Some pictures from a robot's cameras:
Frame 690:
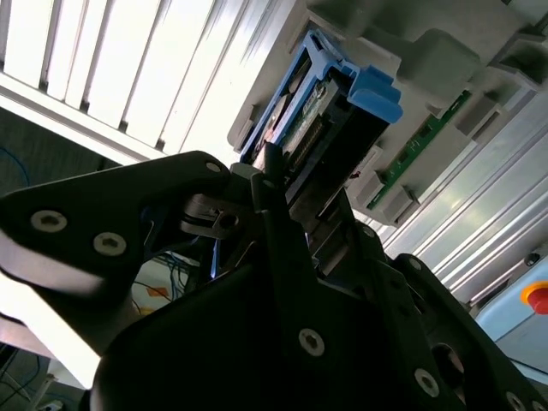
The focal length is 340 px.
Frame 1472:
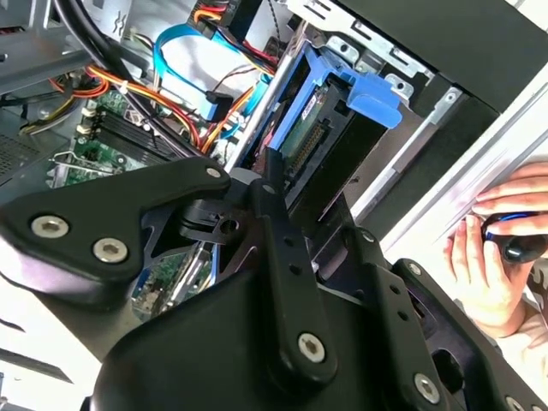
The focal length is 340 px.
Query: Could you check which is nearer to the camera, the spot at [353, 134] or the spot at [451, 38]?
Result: spot at [353, 134]
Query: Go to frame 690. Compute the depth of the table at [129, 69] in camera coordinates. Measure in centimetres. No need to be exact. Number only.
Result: 31
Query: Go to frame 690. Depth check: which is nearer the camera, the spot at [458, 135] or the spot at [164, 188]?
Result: spot at [164, 188]
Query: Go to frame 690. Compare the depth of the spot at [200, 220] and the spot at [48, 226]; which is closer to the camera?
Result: spot at [48, 226]
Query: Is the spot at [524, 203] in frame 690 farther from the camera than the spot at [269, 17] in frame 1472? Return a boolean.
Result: true
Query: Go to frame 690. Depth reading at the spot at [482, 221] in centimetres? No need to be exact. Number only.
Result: 38
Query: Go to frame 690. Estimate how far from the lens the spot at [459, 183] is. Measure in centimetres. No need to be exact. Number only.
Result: 35
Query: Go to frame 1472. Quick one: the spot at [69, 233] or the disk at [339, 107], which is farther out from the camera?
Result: disk at [339, 107]
